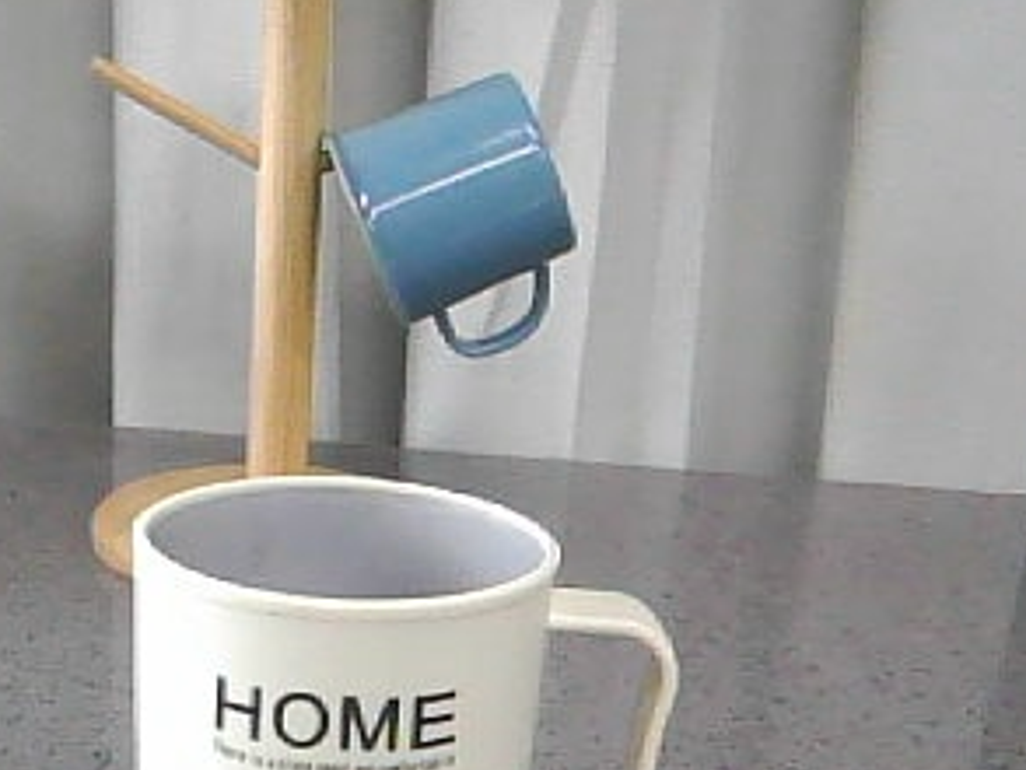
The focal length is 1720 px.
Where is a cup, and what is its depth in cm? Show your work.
Pixel: (449, 183)
Opposite edges: (373, 260), (562, 187)
Size in the image = √((562 - 373)² + (260 - 187)²) = 203 px
True size ≈ 6.8 cm
Distance = focal length · true size / size in the image = 1720 · 6.8 / 203 = 57.6 cm
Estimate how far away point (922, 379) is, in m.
0.743
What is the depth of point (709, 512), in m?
0.699
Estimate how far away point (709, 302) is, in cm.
74.8
